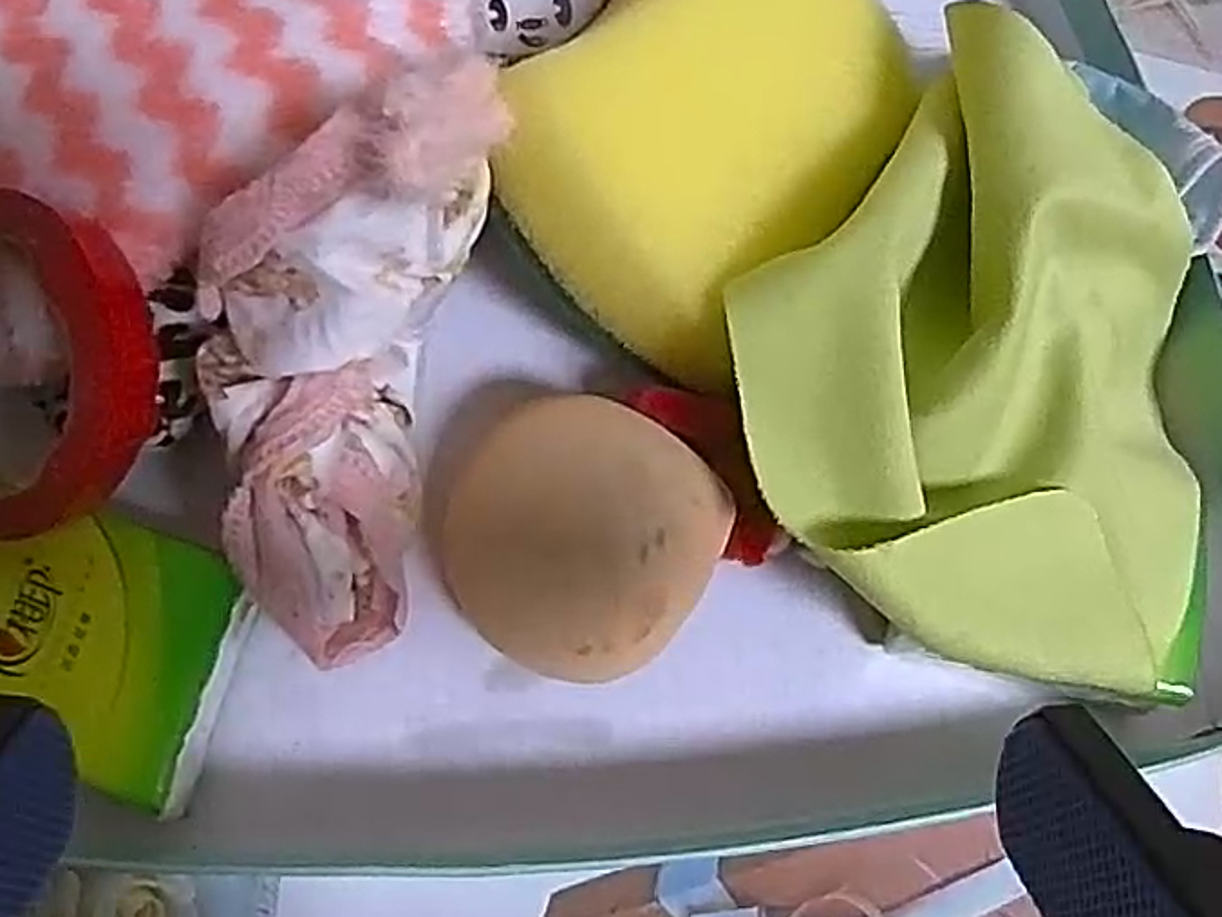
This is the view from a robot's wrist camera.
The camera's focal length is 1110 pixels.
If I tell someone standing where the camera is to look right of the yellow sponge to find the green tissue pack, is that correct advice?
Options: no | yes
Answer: no
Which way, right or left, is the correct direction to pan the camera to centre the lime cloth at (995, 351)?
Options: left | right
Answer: right
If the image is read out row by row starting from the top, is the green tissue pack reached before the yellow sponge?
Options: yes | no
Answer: no
